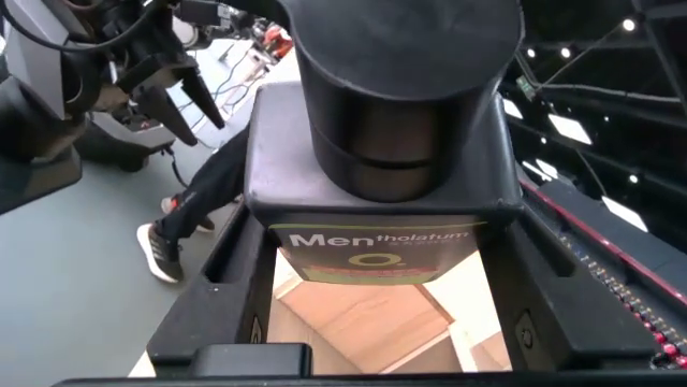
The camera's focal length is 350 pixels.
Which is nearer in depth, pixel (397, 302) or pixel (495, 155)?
pixel (495, 155)

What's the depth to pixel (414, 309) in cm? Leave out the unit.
71

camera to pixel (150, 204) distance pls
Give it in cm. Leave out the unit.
160

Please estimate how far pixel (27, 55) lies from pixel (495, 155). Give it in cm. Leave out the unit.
44

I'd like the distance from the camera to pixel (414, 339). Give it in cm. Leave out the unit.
73

